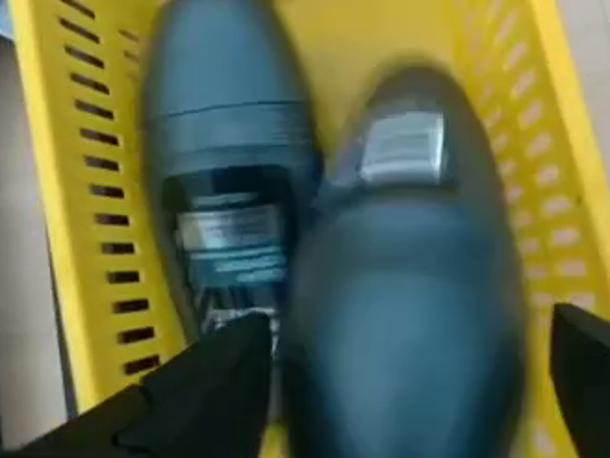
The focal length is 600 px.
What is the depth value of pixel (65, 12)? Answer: 15.4 centimeters.
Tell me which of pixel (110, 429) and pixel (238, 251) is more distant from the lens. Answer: Pixel (238, 251).
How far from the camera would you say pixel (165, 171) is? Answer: 14.9 centimeters.
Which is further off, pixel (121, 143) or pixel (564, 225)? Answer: Pixel (121, 143).
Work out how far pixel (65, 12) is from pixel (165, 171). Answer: 4.8 centimeters.
